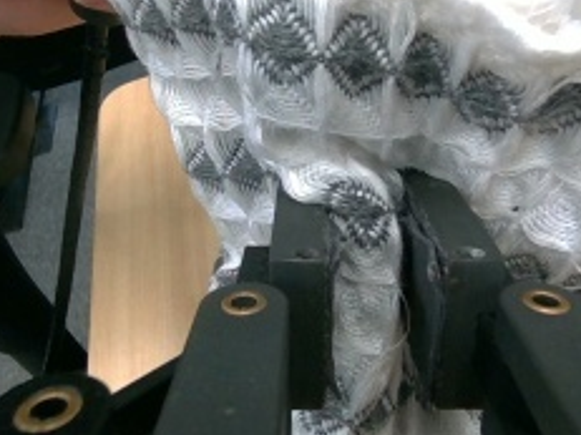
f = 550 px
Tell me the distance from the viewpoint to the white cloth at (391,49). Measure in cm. 8.2
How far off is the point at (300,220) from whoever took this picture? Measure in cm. 8.8
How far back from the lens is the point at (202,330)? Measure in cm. 6.7
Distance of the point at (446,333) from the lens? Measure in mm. 78
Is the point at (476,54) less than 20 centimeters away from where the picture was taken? yes
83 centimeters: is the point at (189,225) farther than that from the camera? no
